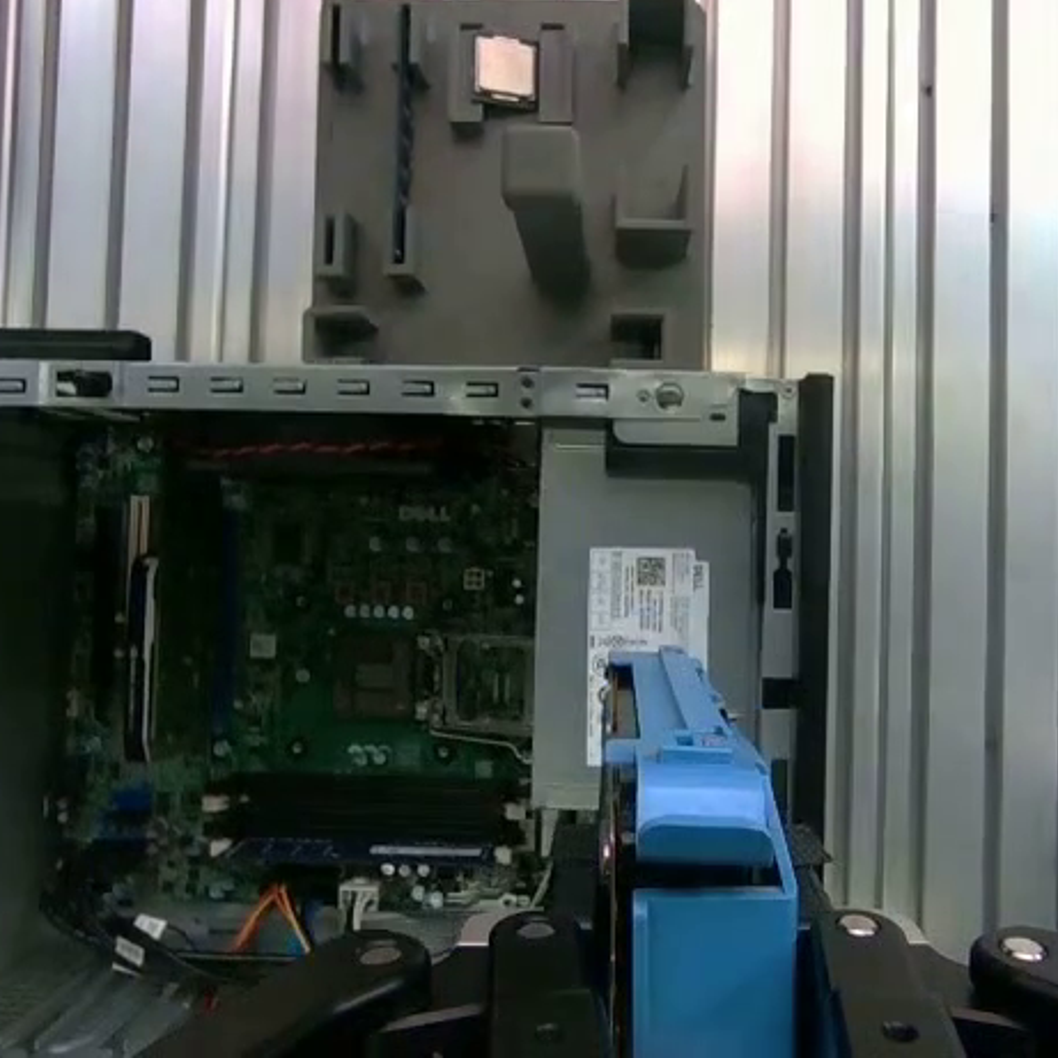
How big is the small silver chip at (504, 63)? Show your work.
Physical span ≈ 3.5 cm
Edge pixels: (504, 37), (504, 104)
Span in pixels = 104 - 37 = 67 px
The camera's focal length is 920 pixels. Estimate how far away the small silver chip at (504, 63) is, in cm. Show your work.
Depth = focal length × physical span / span in pixels = 920 × 3.5 / 67 = 48.1 cm
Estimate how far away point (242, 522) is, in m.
0.466
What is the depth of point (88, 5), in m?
0.495
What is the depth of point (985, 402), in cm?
48.8
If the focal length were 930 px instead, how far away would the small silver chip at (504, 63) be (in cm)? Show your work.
Depth = focal length × physical span / span in pixels = 930 × 3.5 / 67 = 48.6 cm
